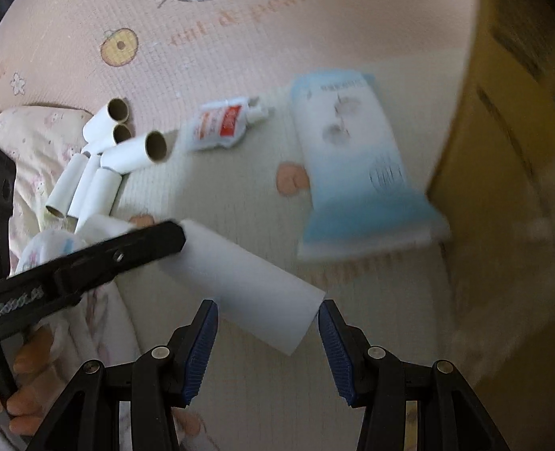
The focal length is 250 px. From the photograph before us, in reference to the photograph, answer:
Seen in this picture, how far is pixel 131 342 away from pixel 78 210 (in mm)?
209

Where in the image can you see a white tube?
[241,278]

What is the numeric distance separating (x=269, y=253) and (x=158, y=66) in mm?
301

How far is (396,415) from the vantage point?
4.4 centimetres

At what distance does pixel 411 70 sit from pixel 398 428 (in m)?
0.355

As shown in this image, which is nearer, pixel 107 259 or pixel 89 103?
pixel 107 259

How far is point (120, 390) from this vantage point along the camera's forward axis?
0.052 meters

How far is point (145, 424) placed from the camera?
0.127ft

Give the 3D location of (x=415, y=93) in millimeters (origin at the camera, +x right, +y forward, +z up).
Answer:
(179, 245, 170)

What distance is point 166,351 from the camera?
6.9cm

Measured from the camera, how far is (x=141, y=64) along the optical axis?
0.844ft

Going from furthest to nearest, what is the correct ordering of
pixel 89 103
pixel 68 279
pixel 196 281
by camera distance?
pixel 89 103 > pixel 196 281 > pixel 68 279

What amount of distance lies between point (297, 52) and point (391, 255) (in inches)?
10.64

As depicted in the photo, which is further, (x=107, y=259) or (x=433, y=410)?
(x=107, y=259)

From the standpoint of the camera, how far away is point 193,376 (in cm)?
6.7

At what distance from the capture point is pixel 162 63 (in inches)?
10.35

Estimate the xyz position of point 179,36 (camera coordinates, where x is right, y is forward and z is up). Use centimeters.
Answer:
(-12.9, 24.3, 26.3)

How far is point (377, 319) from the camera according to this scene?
0.180 m
